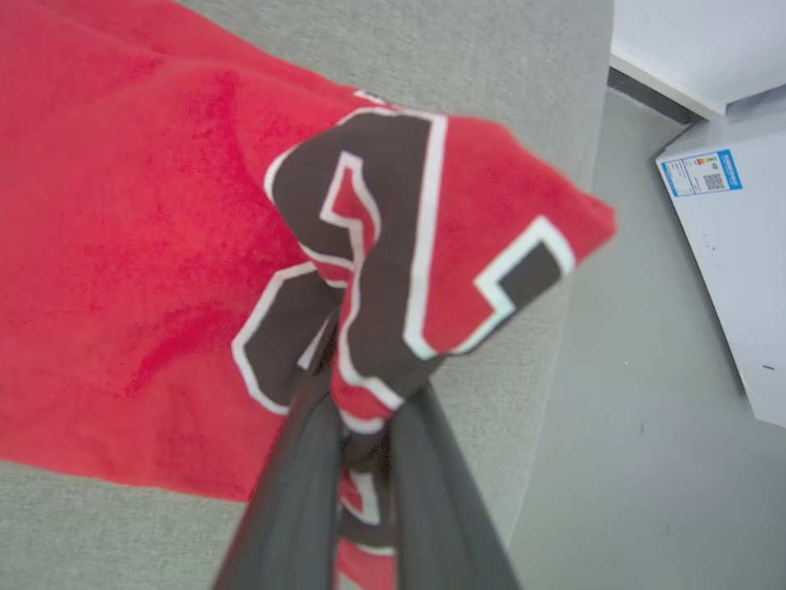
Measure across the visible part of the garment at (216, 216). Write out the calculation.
True span ~ 18.8 cm
Opposite edges: (159, 488), (252, 45)
Apparent span = sqrt((252 - 159)**2 + (488 - 45)**2) = 453 px
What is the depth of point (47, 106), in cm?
14.4
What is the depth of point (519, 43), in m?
0.212
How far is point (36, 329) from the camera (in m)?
0.147
